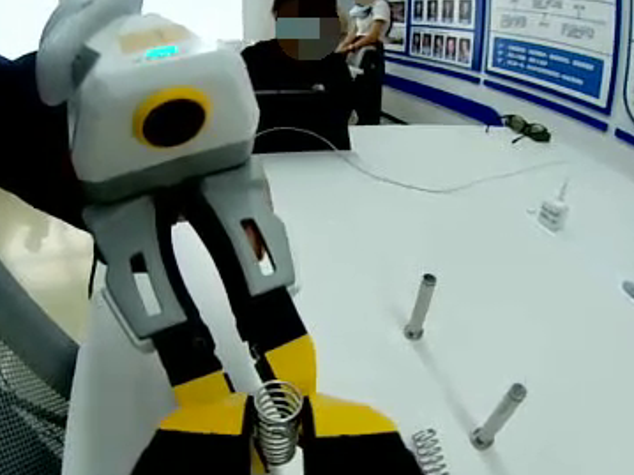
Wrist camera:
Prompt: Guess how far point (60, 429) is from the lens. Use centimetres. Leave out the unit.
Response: 20.2

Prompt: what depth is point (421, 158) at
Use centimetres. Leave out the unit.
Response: 68.4

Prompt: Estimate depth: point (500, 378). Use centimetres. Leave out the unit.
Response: 25.4

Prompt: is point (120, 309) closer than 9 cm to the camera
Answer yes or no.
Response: No.

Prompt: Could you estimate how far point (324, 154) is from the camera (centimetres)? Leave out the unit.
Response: 67.1

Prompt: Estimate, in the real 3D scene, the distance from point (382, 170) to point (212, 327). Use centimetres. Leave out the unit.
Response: 42.3

